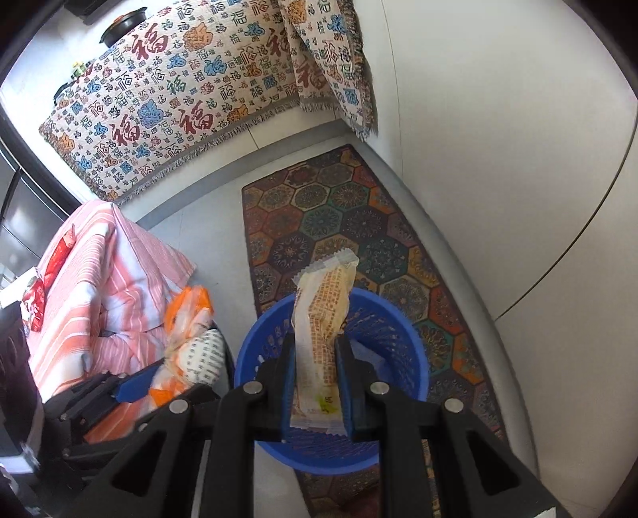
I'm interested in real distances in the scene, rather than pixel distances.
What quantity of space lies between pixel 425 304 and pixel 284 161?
0.774m

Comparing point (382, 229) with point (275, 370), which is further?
point (382, 229)

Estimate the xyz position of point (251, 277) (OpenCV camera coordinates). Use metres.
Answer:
(-0.186, 0.004, 0.701)

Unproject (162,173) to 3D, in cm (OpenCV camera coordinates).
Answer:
(-60.0, -40.4, 76.9)

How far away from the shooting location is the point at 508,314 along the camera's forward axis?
316mm

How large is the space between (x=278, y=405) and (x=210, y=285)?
2.426ft

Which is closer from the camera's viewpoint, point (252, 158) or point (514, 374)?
point (514, 374)

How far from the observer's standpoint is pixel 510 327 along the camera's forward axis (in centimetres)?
31.3

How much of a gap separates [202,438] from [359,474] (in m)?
0.512

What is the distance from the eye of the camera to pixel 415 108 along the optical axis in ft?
1.144

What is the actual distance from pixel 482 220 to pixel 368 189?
47.2cm

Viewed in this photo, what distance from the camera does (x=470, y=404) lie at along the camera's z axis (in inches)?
15.50

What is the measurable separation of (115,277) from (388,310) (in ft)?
1.363

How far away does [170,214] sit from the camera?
0.977 m

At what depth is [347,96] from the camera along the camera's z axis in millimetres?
512

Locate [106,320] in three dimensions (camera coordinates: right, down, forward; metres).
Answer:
(-0.315, 0.068, 0.266)

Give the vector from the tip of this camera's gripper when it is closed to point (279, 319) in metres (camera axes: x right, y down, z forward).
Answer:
(-0.054, 0.029, 0.228)

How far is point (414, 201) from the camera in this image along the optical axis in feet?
2.193

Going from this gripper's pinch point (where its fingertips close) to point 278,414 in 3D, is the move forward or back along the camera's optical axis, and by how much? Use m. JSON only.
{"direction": "back", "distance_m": 0.064}

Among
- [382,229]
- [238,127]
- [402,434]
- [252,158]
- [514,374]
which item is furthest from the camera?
[252,158]

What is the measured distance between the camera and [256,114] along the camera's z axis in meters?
0.718

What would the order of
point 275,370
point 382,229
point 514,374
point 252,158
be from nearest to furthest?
1. point 275,370
2. point 514,374
3. point 382,229
4. point 252,158

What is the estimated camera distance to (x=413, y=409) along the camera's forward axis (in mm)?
63

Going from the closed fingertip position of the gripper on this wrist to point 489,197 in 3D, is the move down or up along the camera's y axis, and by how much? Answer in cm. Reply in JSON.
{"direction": "up", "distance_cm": 15.2}

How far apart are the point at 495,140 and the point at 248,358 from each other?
1.471ft

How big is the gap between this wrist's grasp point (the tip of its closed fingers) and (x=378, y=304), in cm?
19.3
